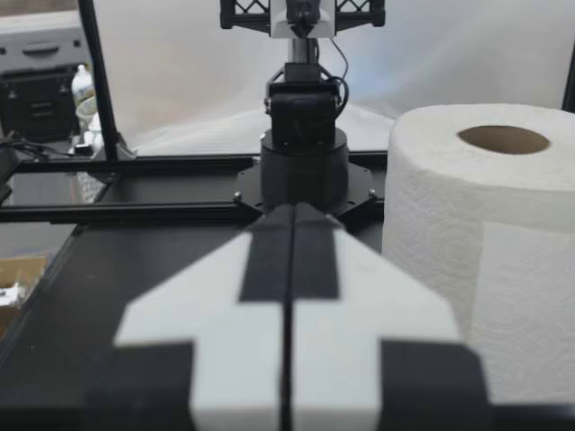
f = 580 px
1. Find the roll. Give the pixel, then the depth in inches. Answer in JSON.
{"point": [487, 244], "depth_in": 11.3}
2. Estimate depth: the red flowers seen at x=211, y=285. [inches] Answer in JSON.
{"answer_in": null}
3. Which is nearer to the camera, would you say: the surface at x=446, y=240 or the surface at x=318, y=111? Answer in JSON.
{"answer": "surface at x=446, y=240"}
